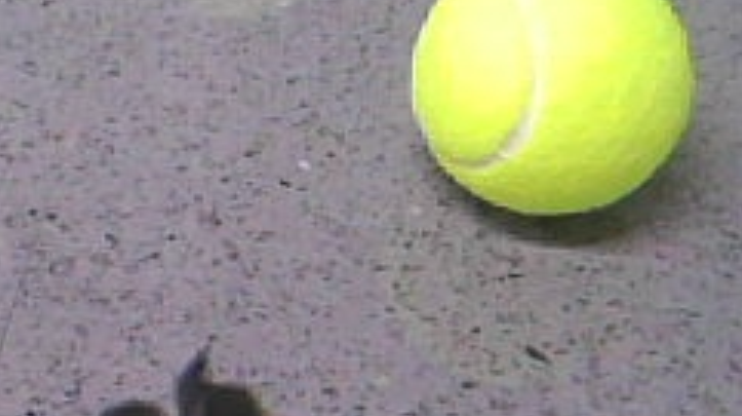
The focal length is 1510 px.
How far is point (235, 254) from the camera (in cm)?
37.5
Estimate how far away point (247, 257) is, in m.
0.374
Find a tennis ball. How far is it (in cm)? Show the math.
Location: (549, 75)
Edge pixels: (414, 80), (691, 80)
Apparent size = 691 - 414 = 277 px
Real size ~ 6.5 cm
Distance = focal length * real size / apparent size = 1510 * 6.5 / 277 = 35.4 cm
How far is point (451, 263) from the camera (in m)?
0.374
